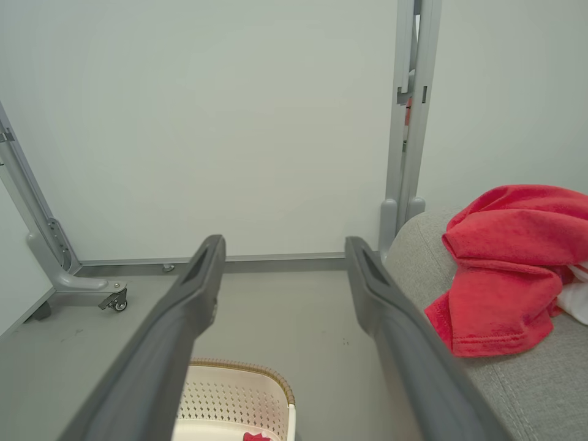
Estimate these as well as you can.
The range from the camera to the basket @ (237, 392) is 19.3 inches.
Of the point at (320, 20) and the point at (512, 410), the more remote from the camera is the point at (320, 20).
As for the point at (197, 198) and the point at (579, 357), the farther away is the point at (197, 198).
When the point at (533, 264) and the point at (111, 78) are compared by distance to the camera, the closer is the point at (533, 264).
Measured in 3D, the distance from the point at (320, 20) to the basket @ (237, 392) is 28.1 inches.
